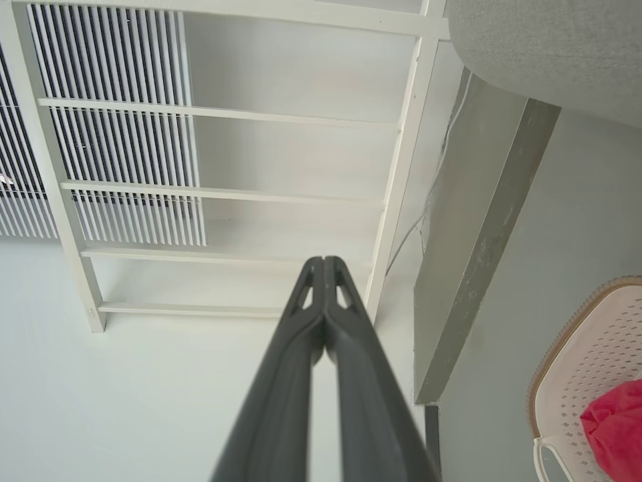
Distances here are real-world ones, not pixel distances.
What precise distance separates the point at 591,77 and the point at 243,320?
97.6cm

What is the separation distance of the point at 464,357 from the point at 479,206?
0.422 metres

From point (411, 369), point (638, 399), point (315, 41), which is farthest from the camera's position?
point (411, 369)

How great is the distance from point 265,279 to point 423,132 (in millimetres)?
654

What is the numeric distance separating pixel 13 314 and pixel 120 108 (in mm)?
747

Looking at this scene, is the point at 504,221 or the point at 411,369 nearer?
the point at 504,221

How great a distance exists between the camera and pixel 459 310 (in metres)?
0.828

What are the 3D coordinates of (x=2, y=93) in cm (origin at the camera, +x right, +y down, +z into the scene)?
(-80.9, -37.5, 77.3)

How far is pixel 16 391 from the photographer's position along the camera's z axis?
88.2 centimetres

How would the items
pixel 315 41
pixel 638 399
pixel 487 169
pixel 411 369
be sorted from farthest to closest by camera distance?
1. pixel 411 369
2. pixel 315 41
3. pixel 487 169
4. pixel 638 399

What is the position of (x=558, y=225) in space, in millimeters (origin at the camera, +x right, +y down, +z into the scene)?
(428, -27, 586)

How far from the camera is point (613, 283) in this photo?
342 mm

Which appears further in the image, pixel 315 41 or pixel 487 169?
pixel 315 41

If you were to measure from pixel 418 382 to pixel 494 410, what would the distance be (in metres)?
0.280

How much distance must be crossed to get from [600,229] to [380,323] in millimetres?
671

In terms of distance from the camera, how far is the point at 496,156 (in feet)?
2.209

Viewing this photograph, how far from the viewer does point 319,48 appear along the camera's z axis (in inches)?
34.06

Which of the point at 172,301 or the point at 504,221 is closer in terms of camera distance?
the point at 504,221

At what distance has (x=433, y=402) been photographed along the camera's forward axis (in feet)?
3.323

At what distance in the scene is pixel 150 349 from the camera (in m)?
0.958

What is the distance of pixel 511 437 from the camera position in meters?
0.680

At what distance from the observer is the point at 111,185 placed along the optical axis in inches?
30.76

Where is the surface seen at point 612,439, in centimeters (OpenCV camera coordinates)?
(33.5, 22.8, 36.2)
